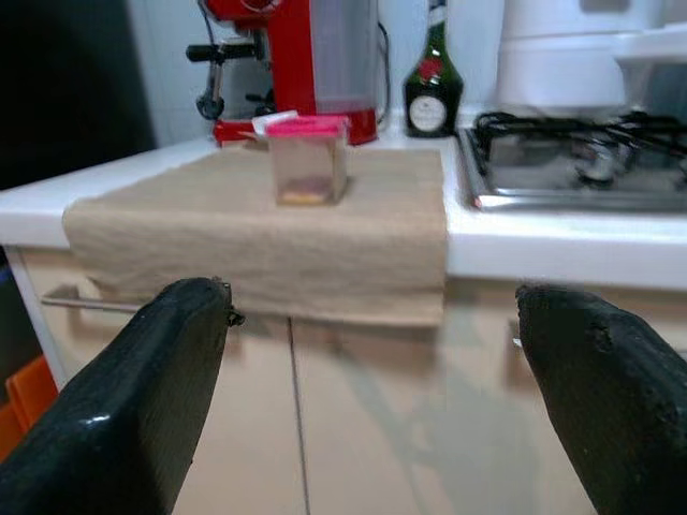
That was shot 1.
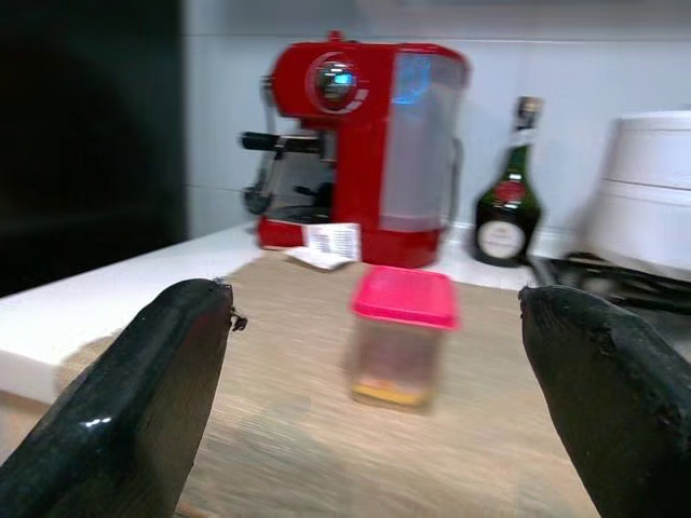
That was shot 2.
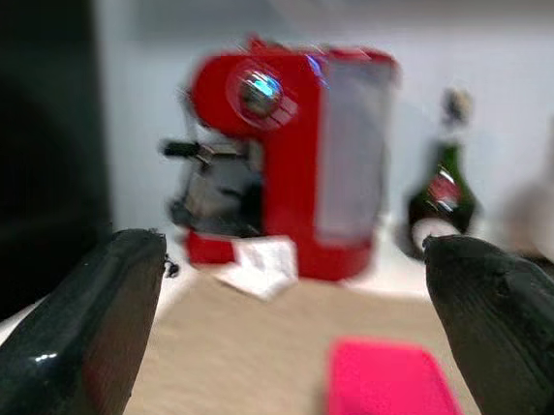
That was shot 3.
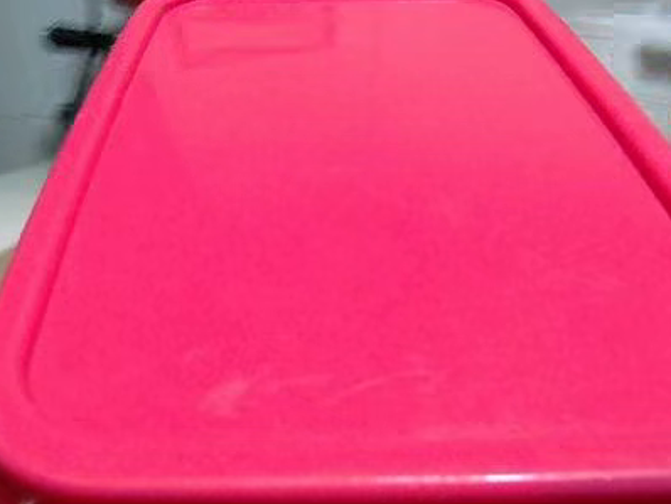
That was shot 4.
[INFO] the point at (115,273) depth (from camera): 2.3 inches
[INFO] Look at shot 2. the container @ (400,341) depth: 10.2 inches
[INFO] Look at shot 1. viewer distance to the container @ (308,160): 14.2 inches
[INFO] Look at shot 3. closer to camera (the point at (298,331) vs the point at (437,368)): The point at (437,368)
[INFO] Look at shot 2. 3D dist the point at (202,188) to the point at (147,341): 34.3 inches
